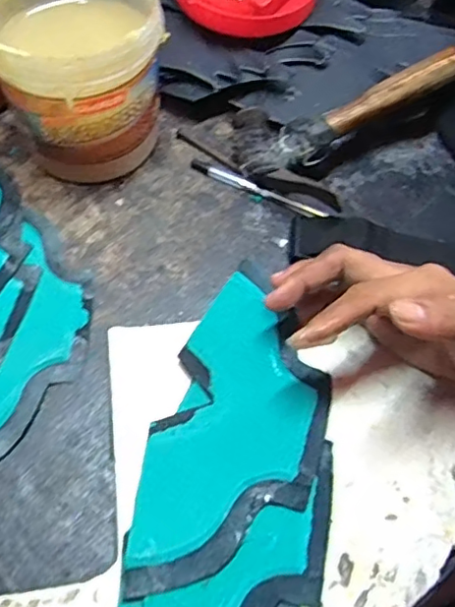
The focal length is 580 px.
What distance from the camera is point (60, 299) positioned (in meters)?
0.399

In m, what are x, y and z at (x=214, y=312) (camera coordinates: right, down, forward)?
(-0.008, 0.004, 0.378)

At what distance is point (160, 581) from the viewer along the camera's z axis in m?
0.306

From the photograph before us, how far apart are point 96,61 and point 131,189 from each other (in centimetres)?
12.6

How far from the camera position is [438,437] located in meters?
0.355

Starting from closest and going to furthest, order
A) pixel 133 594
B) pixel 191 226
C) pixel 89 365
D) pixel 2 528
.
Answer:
pixel 133 594
pixel 2 528
pixel 89 365
pixel 191 226

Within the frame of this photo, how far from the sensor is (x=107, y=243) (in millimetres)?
425

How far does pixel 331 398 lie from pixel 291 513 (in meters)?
0.071

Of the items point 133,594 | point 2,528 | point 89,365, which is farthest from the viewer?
point 89,365

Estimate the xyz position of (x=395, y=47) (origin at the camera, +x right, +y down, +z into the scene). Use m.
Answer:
(0.142, -0.216, 0.468)

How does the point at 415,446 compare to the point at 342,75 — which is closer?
the point at 415,446

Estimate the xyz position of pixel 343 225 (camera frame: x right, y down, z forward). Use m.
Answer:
(0.085, -0.059, 0.425)

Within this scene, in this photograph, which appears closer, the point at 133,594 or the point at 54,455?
the point at 133,594

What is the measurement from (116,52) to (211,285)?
169 millimetres

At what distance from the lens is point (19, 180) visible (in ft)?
1.459

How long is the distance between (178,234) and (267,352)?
0.404 ft

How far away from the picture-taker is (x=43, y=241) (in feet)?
1.377

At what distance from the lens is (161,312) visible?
1.322 ft

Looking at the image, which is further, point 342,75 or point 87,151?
point 342,75

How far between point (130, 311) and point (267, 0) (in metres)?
0.269

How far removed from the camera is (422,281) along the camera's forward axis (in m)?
0.317

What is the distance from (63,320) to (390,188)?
10.71 inches

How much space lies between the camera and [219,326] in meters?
0.372
